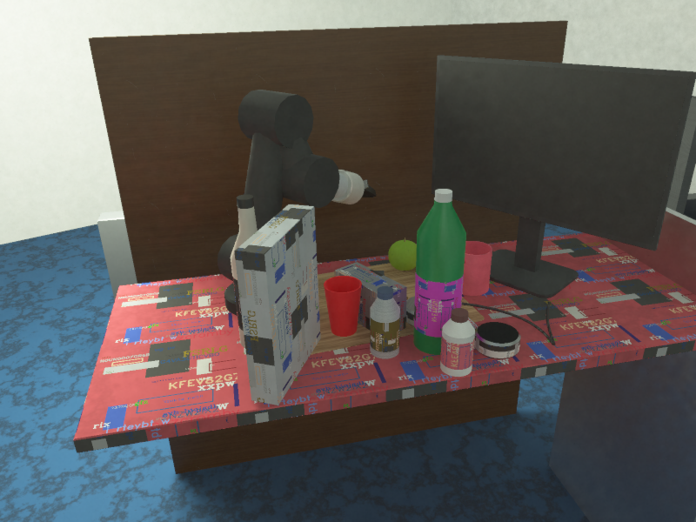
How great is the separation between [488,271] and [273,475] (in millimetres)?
1171

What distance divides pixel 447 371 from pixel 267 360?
328mm

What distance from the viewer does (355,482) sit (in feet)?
6.428

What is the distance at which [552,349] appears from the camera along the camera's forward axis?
1096 millimetres

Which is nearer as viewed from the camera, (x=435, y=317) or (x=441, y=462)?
(x=435, y=317)

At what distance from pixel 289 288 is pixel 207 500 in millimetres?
1268

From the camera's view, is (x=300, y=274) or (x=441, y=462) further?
(x=441, y=462)

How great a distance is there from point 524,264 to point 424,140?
525 millimetres

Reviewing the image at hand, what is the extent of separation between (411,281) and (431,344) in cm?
30.5

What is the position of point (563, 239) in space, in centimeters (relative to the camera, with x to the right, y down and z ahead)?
(59.3, -5.9, 157.2)

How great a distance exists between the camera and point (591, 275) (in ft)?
4.506

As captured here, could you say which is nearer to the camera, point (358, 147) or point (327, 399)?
point (327, 399)

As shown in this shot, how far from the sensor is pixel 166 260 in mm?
1678

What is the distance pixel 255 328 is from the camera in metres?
0.905

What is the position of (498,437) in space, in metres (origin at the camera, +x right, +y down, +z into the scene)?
(0.567, 0.662, 2.143)

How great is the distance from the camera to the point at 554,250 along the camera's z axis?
1.505 metres

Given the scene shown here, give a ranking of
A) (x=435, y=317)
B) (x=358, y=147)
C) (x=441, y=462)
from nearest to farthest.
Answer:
(x=435, y=317), (x=358, y=147), (x=441, y=462)

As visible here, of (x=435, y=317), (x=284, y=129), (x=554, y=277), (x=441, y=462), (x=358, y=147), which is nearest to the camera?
(x=435, y=317)

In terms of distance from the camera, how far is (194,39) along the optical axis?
1.453 metres

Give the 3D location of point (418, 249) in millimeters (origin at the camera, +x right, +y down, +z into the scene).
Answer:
(127, -21, 1024)

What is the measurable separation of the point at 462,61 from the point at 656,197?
0.517m

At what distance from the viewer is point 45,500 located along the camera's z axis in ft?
6.286

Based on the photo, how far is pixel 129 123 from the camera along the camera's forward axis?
4.922 ft
